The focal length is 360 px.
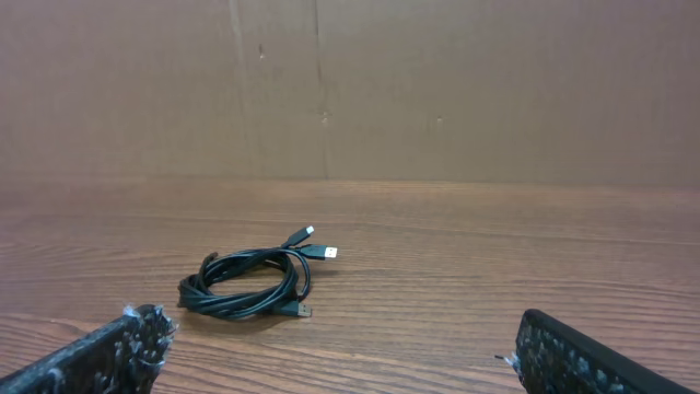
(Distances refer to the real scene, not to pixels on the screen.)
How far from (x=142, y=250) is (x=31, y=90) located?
18.97 inches

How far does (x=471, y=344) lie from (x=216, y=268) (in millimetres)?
277

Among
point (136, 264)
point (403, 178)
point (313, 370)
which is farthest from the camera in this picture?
point (403, 178)

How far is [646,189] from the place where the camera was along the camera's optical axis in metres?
0.54

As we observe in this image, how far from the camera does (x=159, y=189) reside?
65.6 cm

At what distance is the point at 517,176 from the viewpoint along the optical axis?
1.914 feet

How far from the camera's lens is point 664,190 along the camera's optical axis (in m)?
0.53

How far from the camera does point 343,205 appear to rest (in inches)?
21.85

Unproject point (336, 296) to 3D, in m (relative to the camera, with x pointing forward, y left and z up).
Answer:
(0.369, 0.011, -0.105)

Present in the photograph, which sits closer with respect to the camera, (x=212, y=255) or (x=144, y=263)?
(x=212, y=255)

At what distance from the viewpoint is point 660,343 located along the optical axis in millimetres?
291

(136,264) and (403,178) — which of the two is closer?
(136,264)

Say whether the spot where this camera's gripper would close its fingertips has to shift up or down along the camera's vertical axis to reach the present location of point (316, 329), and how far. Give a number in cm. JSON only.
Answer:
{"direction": "down", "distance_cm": 9.0}

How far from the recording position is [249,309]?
1.072ft

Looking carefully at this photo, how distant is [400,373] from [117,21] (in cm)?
69.0

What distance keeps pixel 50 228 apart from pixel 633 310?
2.493 ft

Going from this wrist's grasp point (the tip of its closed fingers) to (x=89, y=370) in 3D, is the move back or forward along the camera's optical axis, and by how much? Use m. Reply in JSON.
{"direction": "back", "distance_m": 0.026}

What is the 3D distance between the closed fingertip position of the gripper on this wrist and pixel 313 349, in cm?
24.0

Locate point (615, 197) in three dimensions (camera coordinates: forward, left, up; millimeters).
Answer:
(523, -400, -3)

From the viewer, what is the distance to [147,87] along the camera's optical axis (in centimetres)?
63.5

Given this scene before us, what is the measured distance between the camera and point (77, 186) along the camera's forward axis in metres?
0.70

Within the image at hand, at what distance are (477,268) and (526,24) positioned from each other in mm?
353

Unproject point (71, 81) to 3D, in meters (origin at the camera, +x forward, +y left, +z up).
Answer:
(0.657, 0.515, 0.213)

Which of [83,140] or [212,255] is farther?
[83,140]

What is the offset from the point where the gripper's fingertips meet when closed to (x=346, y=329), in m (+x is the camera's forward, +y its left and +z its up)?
(0.233, 0.000, -0.089)

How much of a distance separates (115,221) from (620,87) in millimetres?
784

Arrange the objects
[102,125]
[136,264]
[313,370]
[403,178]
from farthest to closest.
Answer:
1. [102,125]
2. [403,178]
3. [136,264]
4. [313,370]
